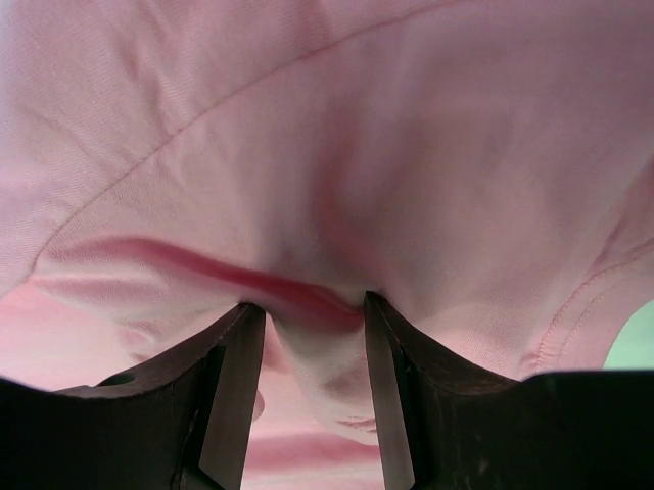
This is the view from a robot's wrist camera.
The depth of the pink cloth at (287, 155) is 12.5 centimetres.
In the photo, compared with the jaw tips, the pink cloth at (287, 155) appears higher.
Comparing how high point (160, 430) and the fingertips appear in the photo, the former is lower.
